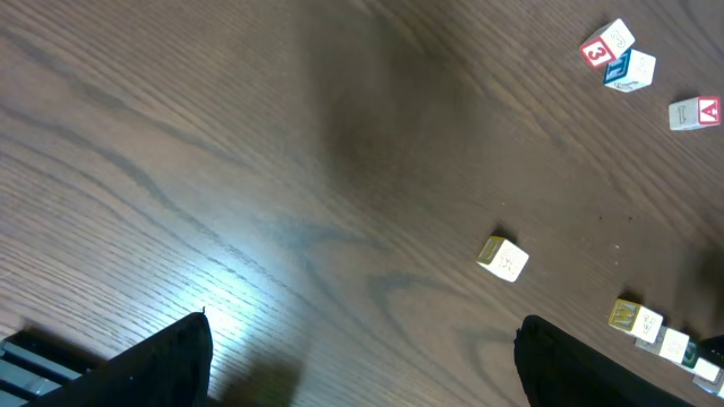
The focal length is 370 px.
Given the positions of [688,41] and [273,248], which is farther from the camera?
[688,41]

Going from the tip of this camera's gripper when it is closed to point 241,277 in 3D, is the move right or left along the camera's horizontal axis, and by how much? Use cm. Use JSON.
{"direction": "left", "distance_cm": 10.8}

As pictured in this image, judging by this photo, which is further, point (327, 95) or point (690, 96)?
point (690, 96)

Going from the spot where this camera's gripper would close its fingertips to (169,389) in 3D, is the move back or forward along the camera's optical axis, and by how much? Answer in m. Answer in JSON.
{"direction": "back", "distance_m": 0.017}

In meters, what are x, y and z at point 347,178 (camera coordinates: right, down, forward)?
(-0.016, -0.025, 0.343)

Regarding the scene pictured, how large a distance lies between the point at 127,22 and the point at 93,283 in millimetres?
222

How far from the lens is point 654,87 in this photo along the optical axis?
0.406 m

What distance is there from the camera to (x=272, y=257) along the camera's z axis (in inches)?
12.99

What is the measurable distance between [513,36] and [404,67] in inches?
4.84

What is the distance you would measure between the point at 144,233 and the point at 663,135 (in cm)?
54.2

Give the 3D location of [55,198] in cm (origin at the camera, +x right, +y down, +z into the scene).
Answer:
(-25.4, -0.5, 29.8)

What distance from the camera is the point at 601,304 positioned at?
0.393m

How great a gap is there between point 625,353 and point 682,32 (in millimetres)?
367

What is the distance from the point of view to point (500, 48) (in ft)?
1.221

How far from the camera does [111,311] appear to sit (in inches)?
12.05

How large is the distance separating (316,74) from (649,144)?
37.2 centimetres

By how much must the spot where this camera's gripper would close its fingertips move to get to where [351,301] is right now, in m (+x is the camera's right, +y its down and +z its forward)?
(-0.012, 0.057, 0.248)

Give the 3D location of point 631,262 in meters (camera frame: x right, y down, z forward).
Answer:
(0.294, 0.064, 0.401)

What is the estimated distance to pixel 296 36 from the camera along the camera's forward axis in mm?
335

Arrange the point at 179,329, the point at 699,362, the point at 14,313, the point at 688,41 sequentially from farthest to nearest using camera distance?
the point at 688,41 > the point at 699,362 > the point at 14,313 > the point at 179,329

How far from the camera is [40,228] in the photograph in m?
0.297

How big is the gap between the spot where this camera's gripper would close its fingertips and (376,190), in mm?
257

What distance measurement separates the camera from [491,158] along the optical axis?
370 mm

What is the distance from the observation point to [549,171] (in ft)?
1.253

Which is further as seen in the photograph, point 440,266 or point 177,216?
point 440,266

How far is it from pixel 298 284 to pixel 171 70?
0.712ft

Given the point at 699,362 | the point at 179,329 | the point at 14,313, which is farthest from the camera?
the point at 699,362
